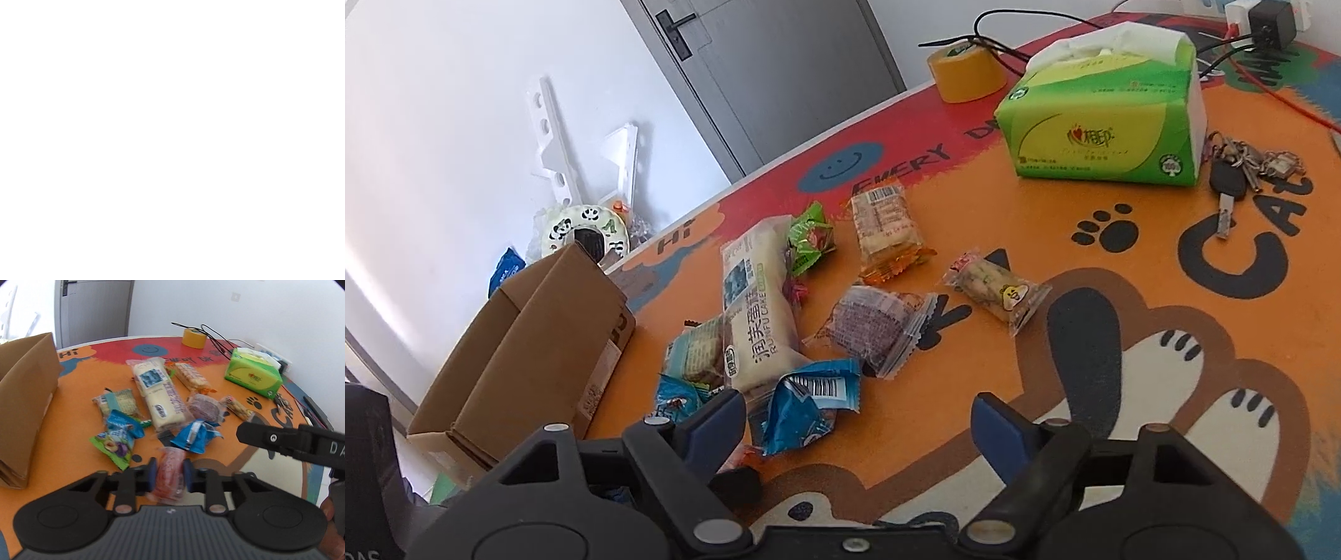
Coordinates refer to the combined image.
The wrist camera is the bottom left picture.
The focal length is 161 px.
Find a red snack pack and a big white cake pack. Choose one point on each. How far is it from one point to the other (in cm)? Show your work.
Red snack pack: pixel (171, 474), depth ≈ 13.1 cm
Big white cake pack: pixel (158, 392), depth ≈ 20.4 cm
Difference in the image plane ≈ 8.5 cm
Depth difference = 20.4 - 13.1 = 7.3 cm
Straight-line distance = √(difference in the image plane² + depth difference²) = √(8.5² + 7.3²) = 11.2 cm
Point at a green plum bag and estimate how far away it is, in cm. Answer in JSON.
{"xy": [113, 450], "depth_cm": 15.5}
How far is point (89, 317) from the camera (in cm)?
129.8
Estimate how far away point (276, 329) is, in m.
0.524
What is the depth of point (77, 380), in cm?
25.4
